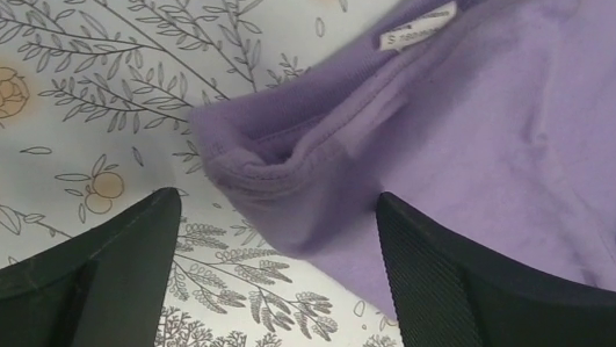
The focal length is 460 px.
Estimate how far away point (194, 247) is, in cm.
16.9
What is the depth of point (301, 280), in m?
0.188
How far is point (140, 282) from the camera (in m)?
0.110
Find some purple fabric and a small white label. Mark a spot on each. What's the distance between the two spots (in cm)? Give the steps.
Purple fabric: at (513, 124), depth: about 16.0 cm
Small white label: at (433, 21), depth: about 14.8 cm
Gap in the image plane: about 4.6 cm
Depth gap = 16.0 - 14.8 = 1.2 cm
Distance = sqrt(gap in the image plane^2 + depth gap^2) = sqrt(4.6^2 + 1.2^2) = 4.8 cm
